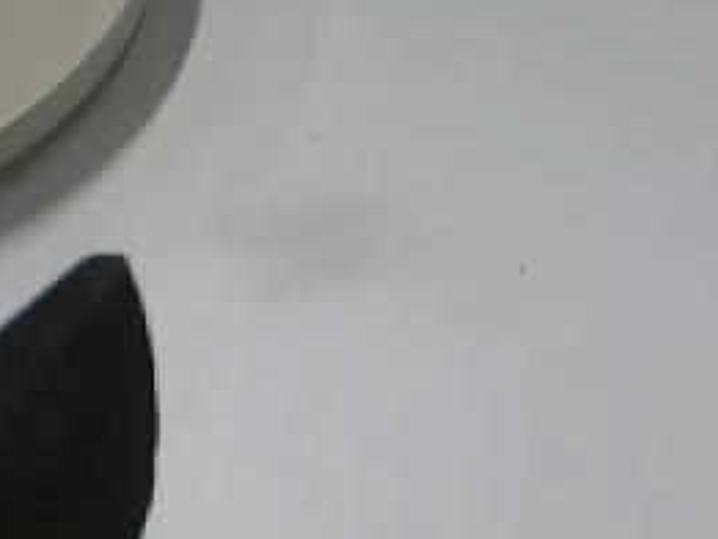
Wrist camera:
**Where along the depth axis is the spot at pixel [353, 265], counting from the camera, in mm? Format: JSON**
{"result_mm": 365}

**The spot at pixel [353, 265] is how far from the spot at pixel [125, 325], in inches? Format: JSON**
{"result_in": 9.8}

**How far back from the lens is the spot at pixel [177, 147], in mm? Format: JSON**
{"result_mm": 392}

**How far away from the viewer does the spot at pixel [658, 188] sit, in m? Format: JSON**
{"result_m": 0.368}

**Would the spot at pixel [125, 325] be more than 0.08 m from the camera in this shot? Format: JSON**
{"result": true}

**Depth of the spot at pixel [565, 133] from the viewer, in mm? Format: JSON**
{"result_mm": 381}

